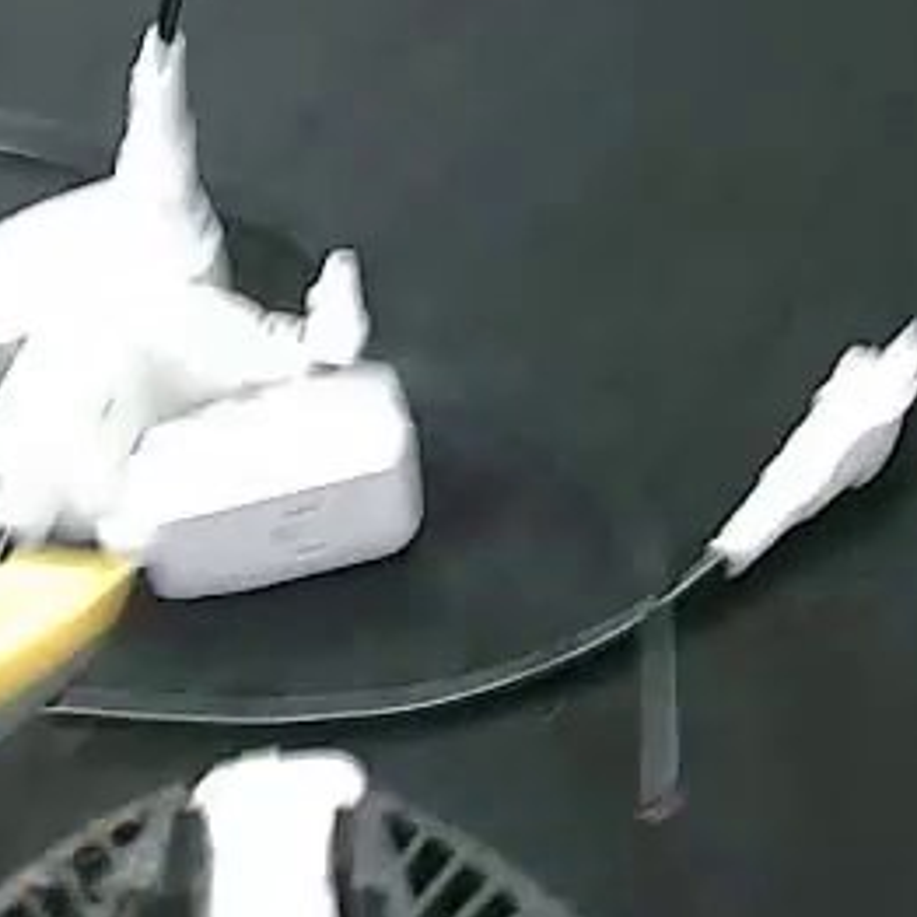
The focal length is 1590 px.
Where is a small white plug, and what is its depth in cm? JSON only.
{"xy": [862, 404], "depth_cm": 29.6}
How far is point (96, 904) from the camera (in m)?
0.110
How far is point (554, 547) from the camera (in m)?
0.296
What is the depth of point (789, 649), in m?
0.282
